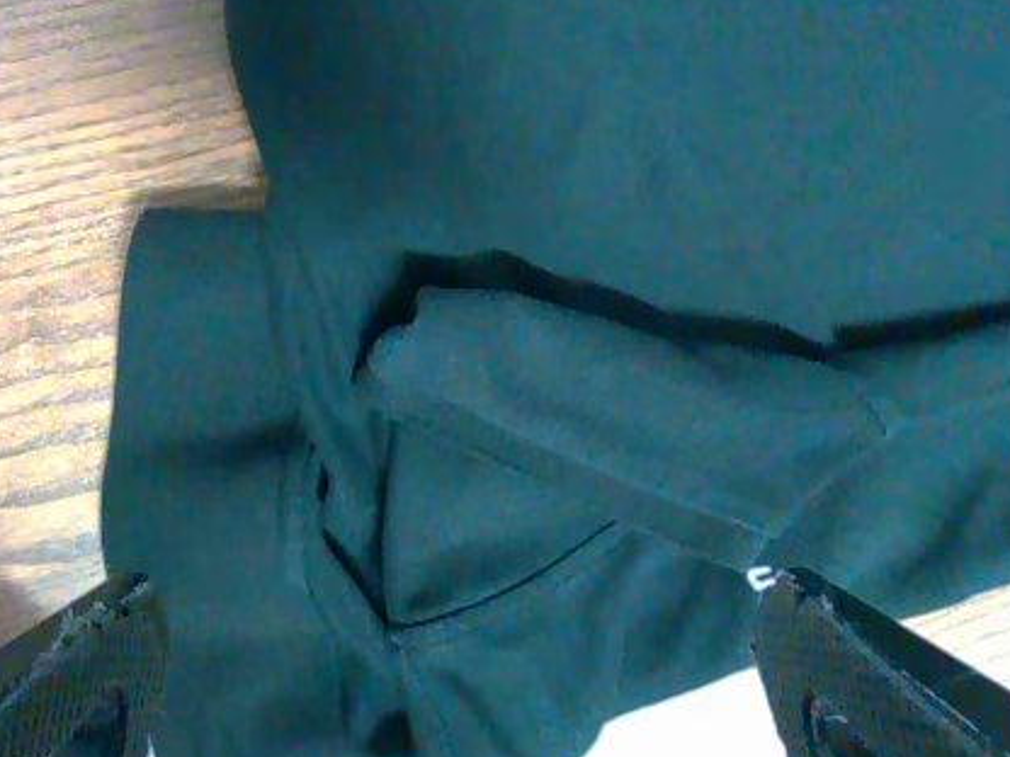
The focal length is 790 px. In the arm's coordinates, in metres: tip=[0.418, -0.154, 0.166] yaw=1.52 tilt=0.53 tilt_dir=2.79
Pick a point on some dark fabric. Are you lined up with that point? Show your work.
Dark fabric: at (727, 282)
Going straight down, the gripper lands at: (374, 463)
Error right in the image ≈ 0.126 m
Error up in the image ≈ 0.062 m
Image right, in the arm's axes = (cos(yaw), sin(yaw)) = (cos(1.52), sin(1.52)) = (0.051, 0.999)
Image up, in the arm's axes = (-sin(yaw), cos(yaw)) = (-0.999, 0.051)
Move = error right × image right + error up × image up = 0.126 × (0.051, 0.999) + 0.062 × (-0.999, 0.051) = (-0.056, 0.129) m
Target = tip + move = (0.418, -0.154) + (-0.056, 0.129) = (0.362, -0.025) m
Length of the move = √((-0.056)² + 0.129²) = 0.141 m
Lined up (within 0.02 m)? 0.141 ≥ 0.02, so no
